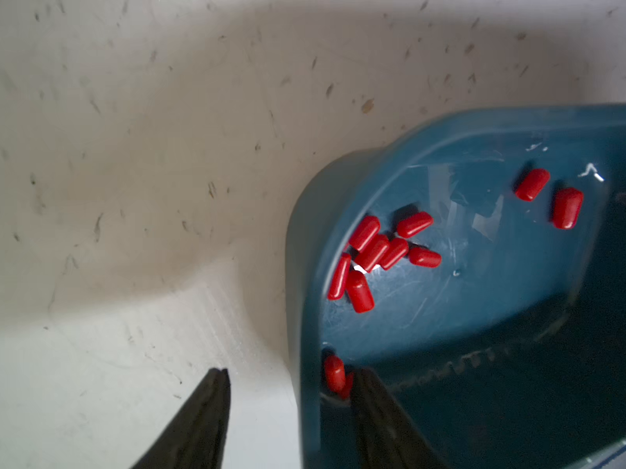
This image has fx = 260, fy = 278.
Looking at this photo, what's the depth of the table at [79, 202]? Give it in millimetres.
92 millimetres
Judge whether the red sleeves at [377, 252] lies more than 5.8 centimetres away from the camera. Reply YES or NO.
YES
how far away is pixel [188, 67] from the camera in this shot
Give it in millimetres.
93 millimetres
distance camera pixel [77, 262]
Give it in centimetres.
9.7 centimetres
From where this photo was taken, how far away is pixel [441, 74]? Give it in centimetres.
13.0 centimetres
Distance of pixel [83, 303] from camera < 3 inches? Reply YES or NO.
NO
